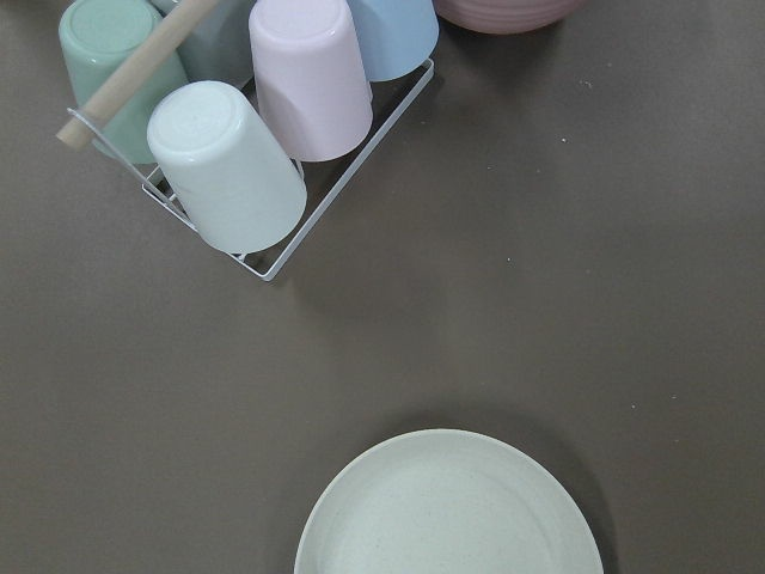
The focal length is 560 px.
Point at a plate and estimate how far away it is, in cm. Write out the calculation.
Position in the image: (450, 508)
Opposite edges: (317, 501), (574, 501)
Size in pixels = 574 - 317 = 257 px
Real size ≈ 17.1 cm
Distance from the camera = focal length · real size / size in pixels = 560 · 17.1 / 257 = 37.3 cm
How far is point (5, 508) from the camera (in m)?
0.407
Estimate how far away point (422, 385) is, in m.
0.412
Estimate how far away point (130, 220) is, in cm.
45.5
